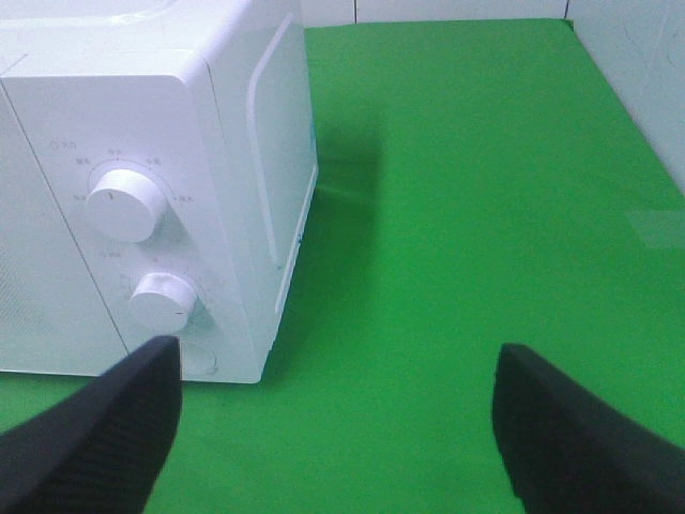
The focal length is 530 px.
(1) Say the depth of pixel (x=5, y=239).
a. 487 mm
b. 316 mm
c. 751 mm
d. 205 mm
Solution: b
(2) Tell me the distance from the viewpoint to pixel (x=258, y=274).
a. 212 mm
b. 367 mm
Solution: b
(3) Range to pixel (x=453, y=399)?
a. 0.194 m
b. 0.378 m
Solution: b
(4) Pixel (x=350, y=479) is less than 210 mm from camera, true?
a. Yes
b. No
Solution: b
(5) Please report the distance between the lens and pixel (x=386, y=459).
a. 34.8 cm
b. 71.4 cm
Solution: a
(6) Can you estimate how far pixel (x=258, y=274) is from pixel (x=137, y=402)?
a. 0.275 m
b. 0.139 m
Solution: a
